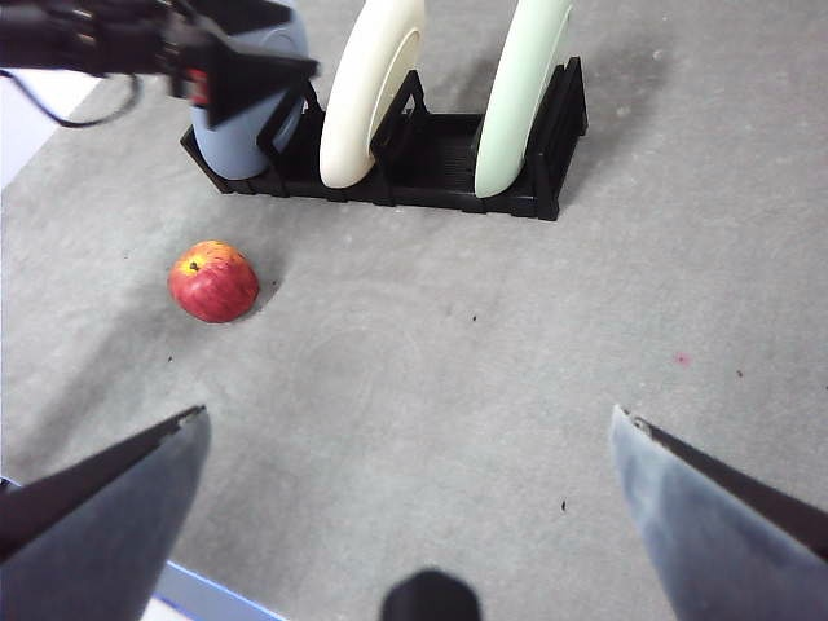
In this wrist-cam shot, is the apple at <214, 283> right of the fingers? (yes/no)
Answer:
no
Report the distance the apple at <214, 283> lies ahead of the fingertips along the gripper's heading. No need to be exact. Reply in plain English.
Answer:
Projected onto the approach axis, the distance from the fingertips to the apple at <214, 283> comes to 15 in.
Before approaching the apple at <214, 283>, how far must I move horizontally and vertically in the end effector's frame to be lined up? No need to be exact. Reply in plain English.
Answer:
In the end effector's frame, pointing the fingers straight at the apple at <214, 283> calls for a shift of 7 in left and 4 in down.
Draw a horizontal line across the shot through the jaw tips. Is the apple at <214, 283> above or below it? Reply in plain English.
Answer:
In the shot, the apple at <214, 283> is above the jaw tips.
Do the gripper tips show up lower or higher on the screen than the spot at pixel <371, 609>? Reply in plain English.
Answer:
In the photo, the gripper tips appear higher than the spot at pixel <371, 609>.
